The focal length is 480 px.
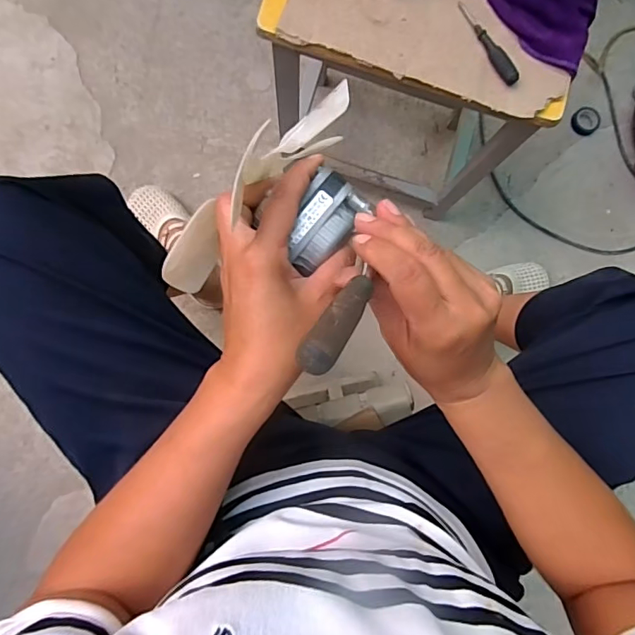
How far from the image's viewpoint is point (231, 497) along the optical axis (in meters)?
0.40

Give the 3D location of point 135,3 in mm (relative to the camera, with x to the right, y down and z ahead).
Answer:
(-347, -610, 918)

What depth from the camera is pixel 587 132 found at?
2.992ft

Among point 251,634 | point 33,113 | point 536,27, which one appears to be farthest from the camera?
point 33,113

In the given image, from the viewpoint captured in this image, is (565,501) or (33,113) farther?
(33,113)

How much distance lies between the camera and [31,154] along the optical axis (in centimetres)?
89.5

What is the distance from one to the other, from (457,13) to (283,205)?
34.9 centimetres

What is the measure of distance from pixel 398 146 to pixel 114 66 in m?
0.56

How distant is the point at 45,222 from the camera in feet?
1.40

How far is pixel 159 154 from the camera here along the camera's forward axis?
904 mm

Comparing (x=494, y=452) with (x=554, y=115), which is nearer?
(x=494, y=452)

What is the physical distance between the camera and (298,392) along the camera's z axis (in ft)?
2.87

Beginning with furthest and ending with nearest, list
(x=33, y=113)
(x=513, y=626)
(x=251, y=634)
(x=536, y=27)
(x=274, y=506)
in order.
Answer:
(x=33, y=113) > (x=536, y=27) > (x=274, y=506) > (x=513, y=626) > (x=251, y=634)

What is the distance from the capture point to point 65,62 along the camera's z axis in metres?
0.91

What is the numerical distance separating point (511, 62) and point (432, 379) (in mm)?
361

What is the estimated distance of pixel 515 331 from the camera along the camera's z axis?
25.08 inches

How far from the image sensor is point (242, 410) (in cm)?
31.1

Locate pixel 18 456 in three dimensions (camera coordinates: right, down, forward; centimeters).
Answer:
(-49.1, 22.5, 87.1)

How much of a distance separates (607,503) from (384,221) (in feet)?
0.84

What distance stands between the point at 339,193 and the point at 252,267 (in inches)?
3.09

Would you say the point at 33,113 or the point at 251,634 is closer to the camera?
the point at 251,634

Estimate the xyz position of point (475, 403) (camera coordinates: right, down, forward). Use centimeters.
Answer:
(11.0, 5.7, 32.6)

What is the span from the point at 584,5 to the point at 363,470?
513 millimetres
